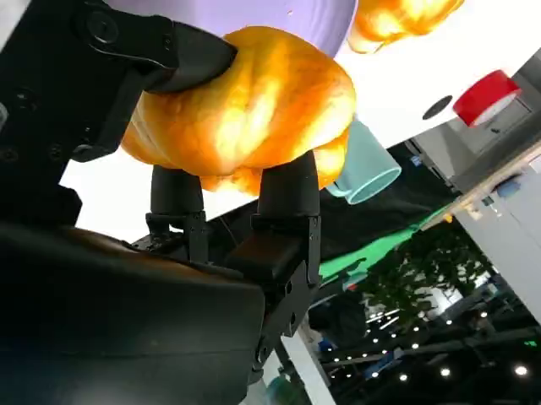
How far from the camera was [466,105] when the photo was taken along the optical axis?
1.831 ft

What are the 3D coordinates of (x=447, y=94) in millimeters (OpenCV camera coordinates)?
(280, -177, 520)

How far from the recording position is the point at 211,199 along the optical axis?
1.444 feet

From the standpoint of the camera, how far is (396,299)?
391.9 cm

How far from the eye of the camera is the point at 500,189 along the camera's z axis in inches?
76.76

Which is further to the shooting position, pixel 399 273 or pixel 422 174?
pixel 399 273

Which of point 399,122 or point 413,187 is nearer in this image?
point 399,122

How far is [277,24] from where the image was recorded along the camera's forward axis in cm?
23.2

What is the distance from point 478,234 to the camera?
223.5cm

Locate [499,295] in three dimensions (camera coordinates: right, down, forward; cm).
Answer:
(255.1, 101.1, 366.2)

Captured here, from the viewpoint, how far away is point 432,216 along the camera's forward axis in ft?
3.295

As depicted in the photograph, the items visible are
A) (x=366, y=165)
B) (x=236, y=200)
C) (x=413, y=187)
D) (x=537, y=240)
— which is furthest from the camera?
(x=537, y=240)

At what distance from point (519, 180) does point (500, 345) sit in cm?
239.8

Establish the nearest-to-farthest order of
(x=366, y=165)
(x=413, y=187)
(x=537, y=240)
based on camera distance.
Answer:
1. (x=366, y=165)
2. (x=413, y=187)
3. (x=537, y=240)

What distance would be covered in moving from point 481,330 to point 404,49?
433.6 centimetres

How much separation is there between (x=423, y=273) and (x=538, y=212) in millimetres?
2058

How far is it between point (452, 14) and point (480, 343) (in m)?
4.302

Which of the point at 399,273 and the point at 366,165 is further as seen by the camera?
the point at 399,273

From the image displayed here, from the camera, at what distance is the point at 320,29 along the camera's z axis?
240mm

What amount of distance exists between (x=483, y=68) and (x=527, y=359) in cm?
379.3

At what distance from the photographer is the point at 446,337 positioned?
3.881 metres

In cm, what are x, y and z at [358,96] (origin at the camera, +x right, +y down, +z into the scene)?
(10.4, -12.9, 38.9)

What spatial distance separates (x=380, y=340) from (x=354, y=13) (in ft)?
14.429
